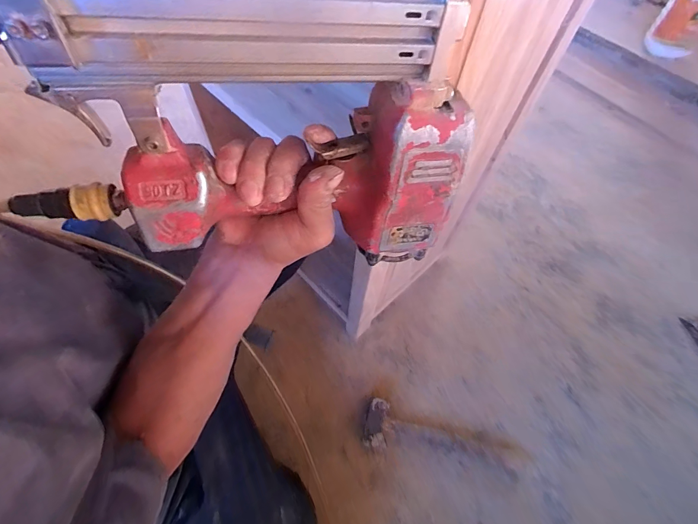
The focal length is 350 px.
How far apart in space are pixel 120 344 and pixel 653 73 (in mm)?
1894

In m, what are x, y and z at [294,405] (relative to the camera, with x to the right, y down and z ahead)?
(-0.134, 0.351, 0.859)

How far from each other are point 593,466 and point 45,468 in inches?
34.25

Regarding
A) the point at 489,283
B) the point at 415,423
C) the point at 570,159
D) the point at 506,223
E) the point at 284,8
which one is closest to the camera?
the point at 284,8

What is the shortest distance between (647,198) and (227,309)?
1.296m

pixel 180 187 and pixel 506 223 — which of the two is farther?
pixel 506 223

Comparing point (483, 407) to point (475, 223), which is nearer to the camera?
point (483, 407)

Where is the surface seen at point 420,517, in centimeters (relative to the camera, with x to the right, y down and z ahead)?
(13.4, 47.6, 65.6)

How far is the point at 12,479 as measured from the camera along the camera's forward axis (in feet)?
0.590

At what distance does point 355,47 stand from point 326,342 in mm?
759

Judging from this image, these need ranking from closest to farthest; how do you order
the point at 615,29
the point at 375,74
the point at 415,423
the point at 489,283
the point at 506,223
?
the point at 375,74, the point at 415,423, the point at 489,283, the point at 506,223, the point at 615,29

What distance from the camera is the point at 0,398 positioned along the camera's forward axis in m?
0.209

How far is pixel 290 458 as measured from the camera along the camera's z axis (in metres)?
0.692

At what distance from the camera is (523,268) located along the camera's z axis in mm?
940

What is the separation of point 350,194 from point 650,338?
934mm

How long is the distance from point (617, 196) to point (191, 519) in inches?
51.46

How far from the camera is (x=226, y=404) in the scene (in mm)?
532

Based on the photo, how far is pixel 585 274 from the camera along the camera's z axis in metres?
0.920

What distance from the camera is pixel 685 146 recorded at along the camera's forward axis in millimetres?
1183

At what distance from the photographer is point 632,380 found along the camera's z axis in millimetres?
793

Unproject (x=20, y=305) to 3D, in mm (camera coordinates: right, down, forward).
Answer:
(-218, 29, 233)

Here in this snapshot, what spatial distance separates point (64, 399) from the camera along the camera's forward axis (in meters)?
0.247

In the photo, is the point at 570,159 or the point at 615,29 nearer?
the point at 570,159
